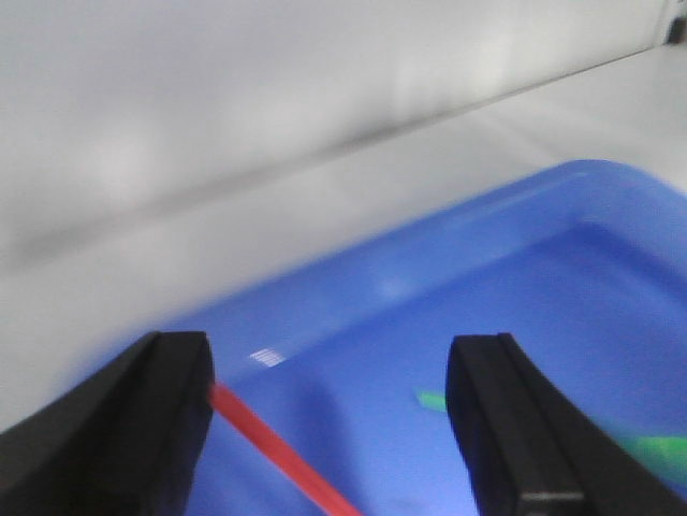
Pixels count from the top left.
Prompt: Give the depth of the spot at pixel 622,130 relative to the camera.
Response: About 412 millimetres from the camera.

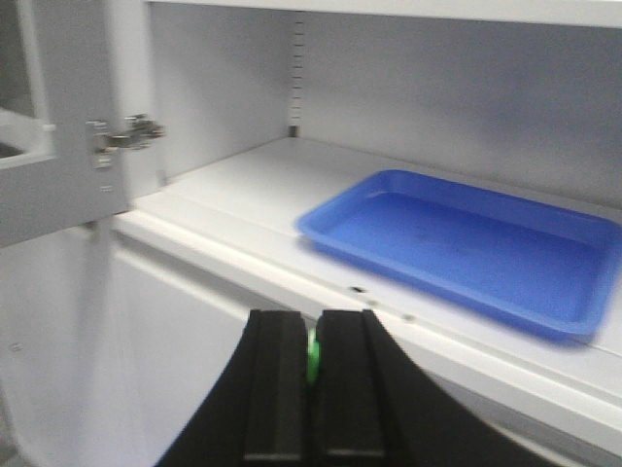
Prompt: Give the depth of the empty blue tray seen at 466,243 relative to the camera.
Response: About 588 millimetres from the camera.

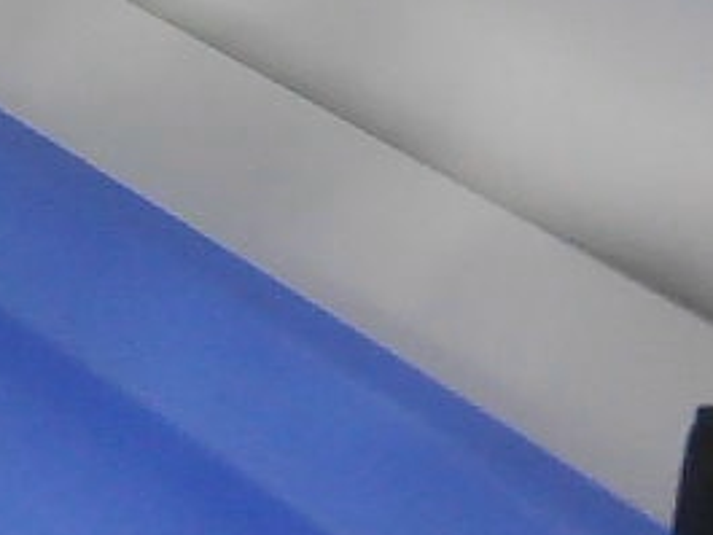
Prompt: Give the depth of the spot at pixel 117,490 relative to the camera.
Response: About 275 millimetres from the camera.

